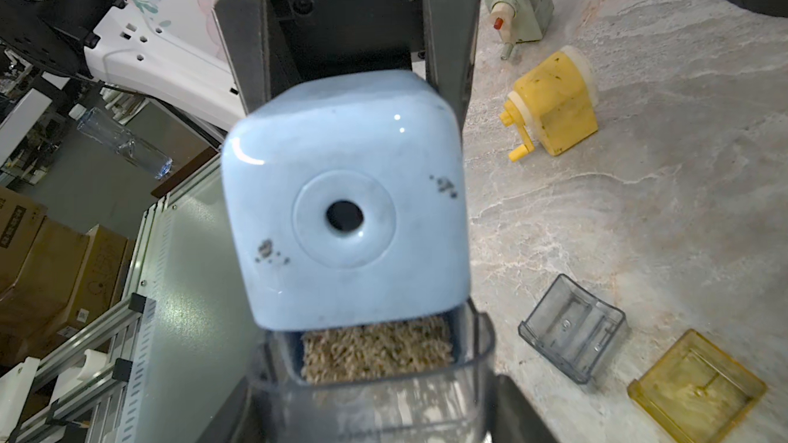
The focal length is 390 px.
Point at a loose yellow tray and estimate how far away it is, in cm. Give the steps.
Pixel: (696, 395)
Opposite edges: (663, 427), (732, 358)
Size in pixels = sqrt((732 - 663)**2 + (427 - 358)**2) = 98 px
Real size ~ 6.2 cm
Depth = focal length * real size / size in pixels = 390 * 6.2 / 98 = 24.7 cm
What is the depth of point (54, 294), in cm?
194.6
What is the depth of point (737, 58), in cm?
35.5
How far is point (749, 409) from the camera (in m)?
0.244
